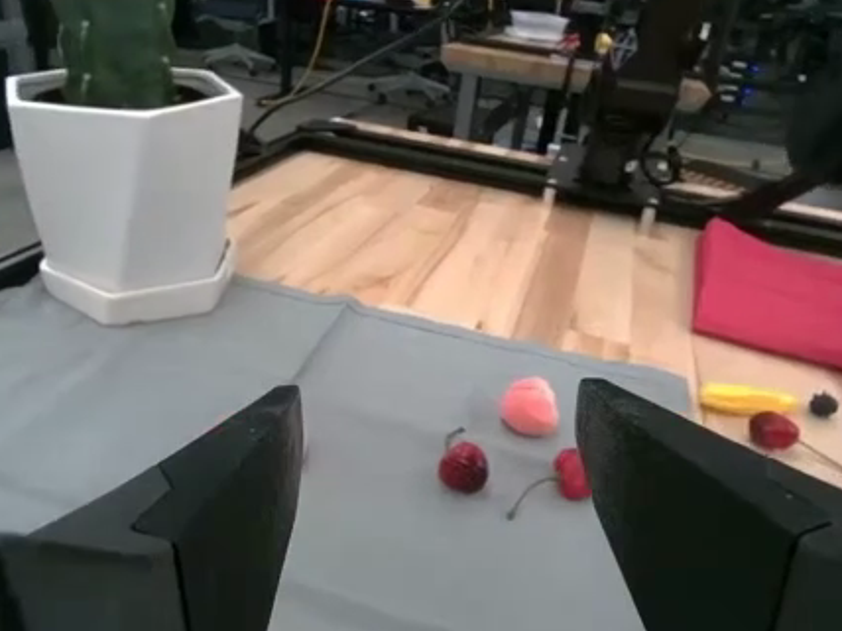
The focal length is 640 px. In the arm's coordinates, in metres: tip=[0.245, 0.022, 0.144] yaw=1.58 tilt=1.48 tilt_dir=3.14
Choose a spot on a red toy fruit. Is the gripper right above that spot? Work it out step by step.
Red toy fruit: pixel (461, 468)
Where the gripper would land: below the image
Offset right in the image ≈ 0.047 m
Offset up in the image ≈ 0.148 m
Image right, in the arm's axes = (cos(yaw), sin(yaw)) = (cos(1.58), sin(1.58)) = (-0.009, 1.000)
Image up, in the arm's axes = (-sin(yaw), cos(yaw)) = (-1.000, -0.009)
Move = offset right × image right + offset up × image up = 0.047 × (-0.009, 1.000) + 0.148 × (-1.000, -0.009) = (-0.148, 0.046) m
Target = tip + move = (0.245, 0.022) + (-0.148, 0.046) = (0.097, 0.068) m
Distance to move = √((-0.148)² + 0.046²) = 0.155 m
Lined up (within 0.02 m)? 0.155 ≥ 0.02, so no
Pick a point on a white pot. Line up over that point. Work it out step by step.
White pot: pixel (124, 168)
Where the gripper would land: below the image
Offset right in the image ≈ -0.148 m
Offset up in the image ≈ 0.261 m
Image right, in the arm's axes = (cos(yaw), sin(yaw)) = (cos(1.58), sin(1.58)) = (-0.009, 1.000)
Image up, in the arm's axes = (-sin(yaw), cos(yaw)) = (-1.000, -0.009)
Move = offset right × image right + offset up × image up = -0.148 × (-0.009, 1.000) + 0.261 × (-1.000, -0.009) = (-0.260, -0.150) m
Target = tip + move = (0.245, 0.022) + (-0.260, -0.150) = (-0.015, -0.128) m
Distance to move = √((-0.260)² + (-0.150)²) = 0.300 m
Lined up already (within 0.02 m)? 0.300 ≥ 0.02, so no
